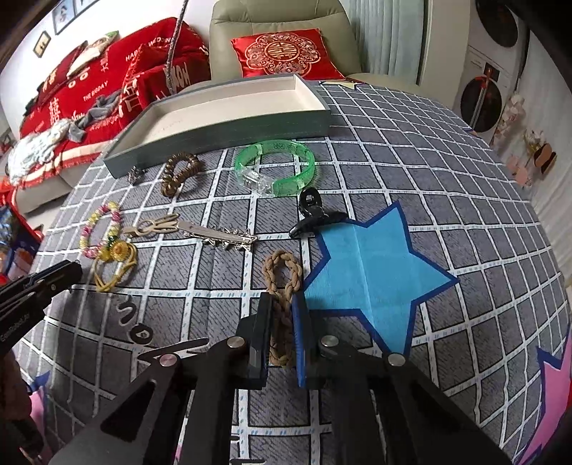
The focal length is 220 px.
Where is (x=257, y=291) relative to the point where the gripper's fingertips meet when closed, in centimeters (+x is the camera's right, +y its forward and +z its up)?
(-1.6, 0.9, 0.6)

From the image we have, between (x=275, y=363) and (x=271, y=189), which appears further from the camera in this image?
(x=271, y=189)

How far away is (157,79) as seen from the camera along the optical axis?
2.043 feet

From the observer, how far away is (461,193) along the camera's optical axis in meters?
0.180

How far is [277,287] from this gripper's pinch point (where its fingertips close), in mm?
13

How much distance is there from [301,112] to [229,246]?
16.3cm

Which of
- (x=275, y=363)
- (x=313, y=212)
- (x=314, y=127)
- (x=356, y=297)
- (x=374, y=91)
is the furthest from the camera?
(x=374, y=91)

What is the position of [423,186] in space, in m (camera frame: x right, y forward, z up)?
(0.147, 0.185, 0.059)

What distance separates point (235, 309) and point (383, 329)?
0.094 m

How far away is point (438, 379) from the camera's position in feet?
0.305

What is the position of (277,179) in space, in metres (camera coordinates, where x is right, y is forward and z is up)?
(-0.002, 0.193, 0.058)

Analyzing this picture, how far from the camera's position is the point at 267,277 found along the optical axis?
0.140 meters

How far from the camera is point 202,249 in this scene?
0.158 m

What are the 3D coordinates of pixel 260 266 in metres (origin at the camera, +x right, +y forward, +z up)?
(-0.013, 0.149, -0.015)

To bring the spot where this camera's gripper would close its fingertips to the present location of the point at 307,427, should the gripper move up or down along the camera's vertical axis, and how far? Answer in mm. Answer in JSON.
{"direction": "down", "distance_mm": 64}

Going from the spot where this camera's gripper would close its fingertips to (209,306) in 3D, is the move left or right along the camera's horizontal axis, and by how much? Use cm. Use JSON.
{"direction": "left", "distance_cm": 4.7}

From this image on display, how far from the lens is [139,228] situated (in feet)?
0.575

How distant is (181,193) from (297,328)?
175mm

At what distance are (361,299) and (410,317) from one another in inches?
1.47

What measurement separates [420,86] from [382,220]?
3.579 feet

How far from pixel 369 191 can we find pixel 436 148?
0.561 feet

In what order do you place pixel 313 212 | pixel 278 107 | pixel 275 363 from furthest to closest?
pixel 278 107 → pixel 313 212 → pixel 275 363

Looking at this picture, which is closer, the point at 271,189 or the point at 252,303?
the point at 252,303

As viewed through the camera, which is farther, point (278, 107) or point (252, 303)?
point (278, 107)

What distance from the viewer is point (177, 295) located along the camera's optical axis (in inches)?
5.45

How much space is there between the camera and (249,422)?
0.092 metres

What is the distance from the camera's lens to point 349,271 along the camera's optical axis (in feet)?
0.465
